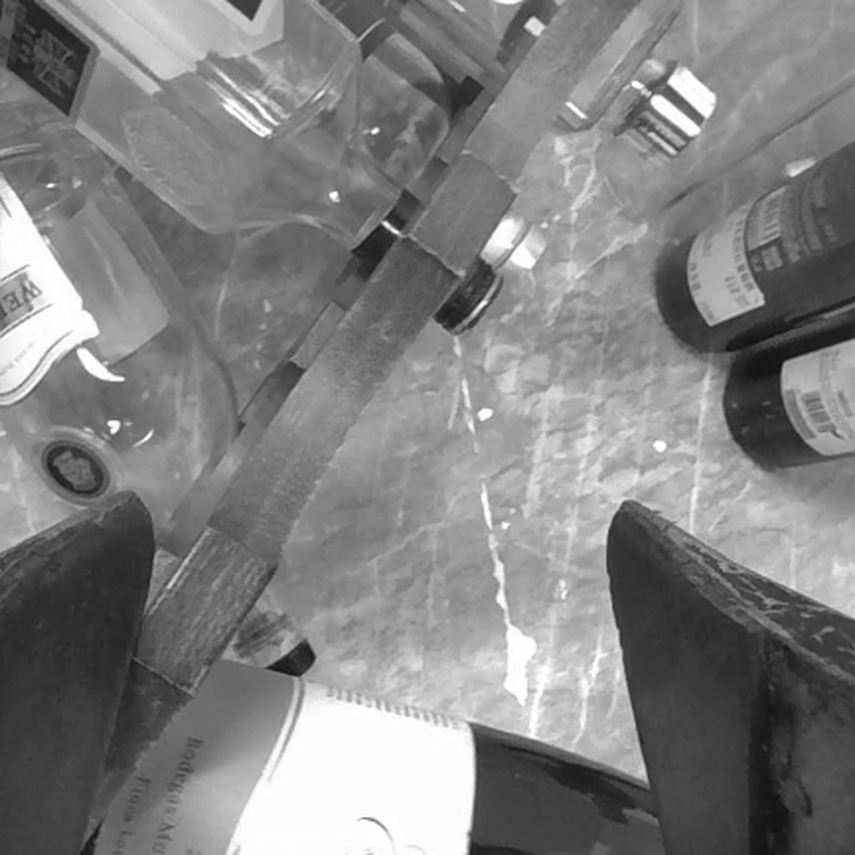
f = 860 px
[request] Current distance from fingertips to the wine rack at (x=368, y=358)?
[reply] 4.4 cm
